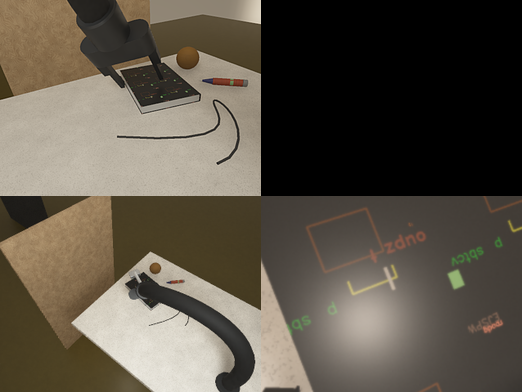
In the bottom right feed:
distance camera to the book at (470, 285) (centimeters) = 11.5
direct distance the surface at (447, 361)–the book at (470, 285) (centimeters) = 2.7
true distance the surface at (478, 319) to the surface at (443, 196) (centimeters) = 4.5
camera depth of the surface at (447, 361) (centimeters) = 11.3
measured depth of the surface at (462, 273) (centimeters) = 11.5
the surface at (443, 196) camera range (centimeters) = 11.6
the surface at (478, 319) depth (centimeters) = 11.5
